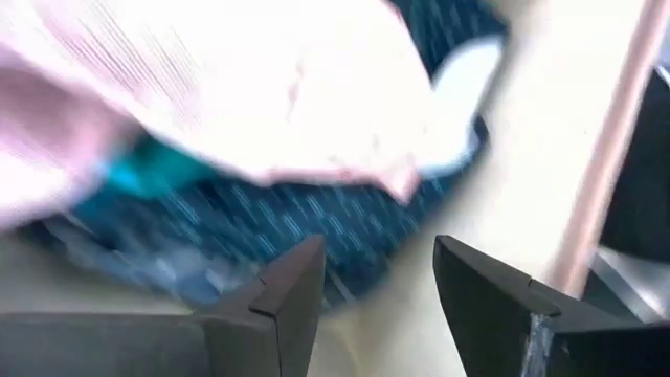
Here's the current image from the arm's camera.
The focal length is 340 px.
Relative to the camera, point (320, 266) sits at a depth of 9.5 centimetres.
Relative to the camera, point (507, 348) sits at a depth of 6.3 centimetres.
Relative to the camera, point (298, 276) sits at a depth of 7.4 centimetres.
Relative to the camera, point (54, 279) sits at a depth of 27.0 centimetres.
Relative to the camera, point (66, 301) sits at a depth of 26.9 centimetres.
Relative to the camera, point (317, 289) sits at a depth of 9.3 centimetres.
